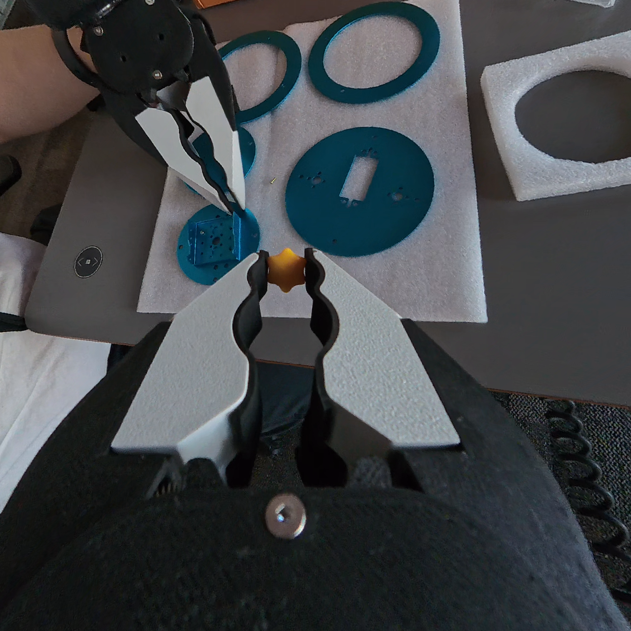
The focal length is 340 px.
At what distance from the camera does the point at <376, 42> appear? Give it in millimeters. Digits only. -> 299
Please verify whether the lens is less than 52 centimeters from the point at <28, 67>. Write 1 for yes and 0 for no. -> 1
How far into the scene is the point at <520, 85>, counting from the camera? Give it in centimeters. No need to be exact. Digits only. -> 25
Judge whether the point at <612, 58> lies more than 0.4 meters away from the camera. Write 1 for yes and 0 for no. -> 0
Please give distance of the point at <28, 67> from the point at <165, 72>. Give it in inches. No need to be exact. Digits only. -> 8
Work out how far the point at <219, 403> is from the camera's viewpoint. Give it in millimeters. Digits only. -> 72
